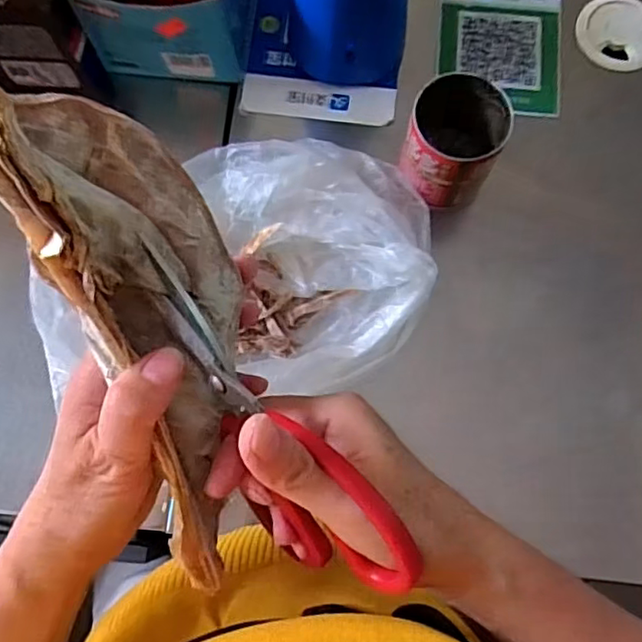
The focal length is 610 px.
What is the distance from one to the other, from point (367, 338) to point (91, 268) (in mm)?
211

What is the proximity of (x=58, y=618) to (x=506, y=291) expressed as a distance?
343 millimetres

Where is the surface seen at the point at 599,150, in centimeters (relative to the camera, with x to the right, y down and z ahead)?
(21.8, -13.3, 48.0)

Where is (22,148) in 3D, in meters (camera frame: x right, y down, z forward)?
(-0.100, -0.058, 0.207)

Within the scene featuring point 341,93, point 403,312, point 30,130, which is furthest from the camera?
point 341,93

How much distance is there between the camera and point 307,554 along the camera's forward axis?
27.2 cm

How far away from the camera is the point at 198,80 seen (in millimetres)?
477

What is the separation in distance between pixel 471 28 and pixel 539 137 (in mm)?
107

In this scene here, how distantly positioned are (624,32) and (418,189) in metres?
0.228

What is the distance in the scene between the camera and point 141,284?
246mm

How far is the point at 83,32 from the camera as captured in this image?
0.444 meters

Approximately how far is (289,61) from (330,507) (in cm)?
38.5

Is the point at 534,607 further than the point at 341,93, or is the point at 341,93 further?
the point at 341,93

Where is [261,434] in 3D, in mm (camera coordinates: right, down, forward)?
(-20, 39, 203)

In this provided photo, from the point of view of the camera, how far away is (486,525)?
24.2cm

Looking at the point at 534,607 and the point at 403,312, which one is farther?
the point at 403,312

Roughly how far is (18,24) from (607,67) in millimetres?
438

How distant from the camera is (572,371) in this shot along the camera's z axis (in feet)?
1.399

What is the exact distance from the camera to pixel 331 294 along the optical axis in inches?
16.40

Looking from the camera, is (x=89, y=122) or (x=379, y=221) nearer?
(x=89, y=122)

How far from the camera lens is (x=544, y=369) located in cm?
42.5

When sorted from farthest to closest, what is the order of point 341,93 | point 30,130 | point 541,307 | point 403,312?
point 341,93 > point 541,307 > point 403,312 > point 30,130

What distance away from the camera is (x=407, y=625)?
0.249m
